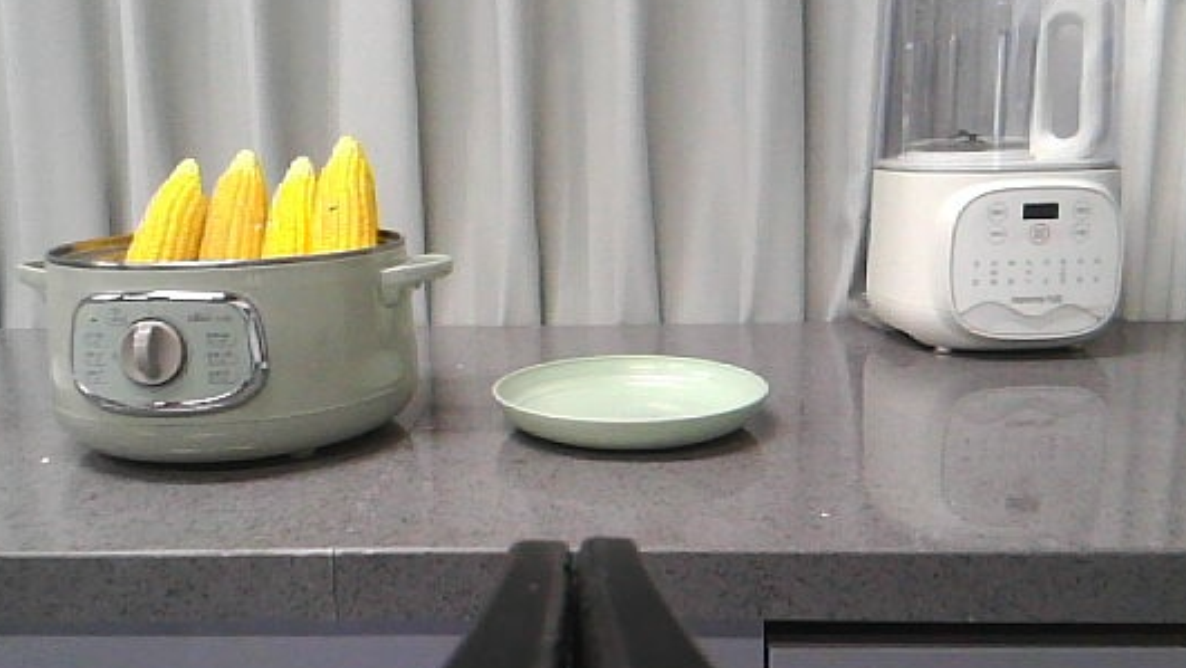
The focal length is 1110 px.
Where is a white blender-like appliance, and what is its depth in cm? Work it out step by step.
Location: (995, 157)
Edge pixels: (874, 142), (1120, 142)
Apparent size = 1120 - 874 = 246 px
Real size ~ 22.1 cm
Depth = focal length * real size / apparent size = 1110 * 22.1 / 246 = 99.7 cm
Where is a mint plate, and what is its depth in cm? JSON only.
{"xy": [633, 398], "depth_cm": 82.3}
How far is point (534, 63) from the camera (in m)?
1.132
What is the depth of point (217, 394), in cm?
66.3
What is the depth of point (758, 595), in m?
0.571
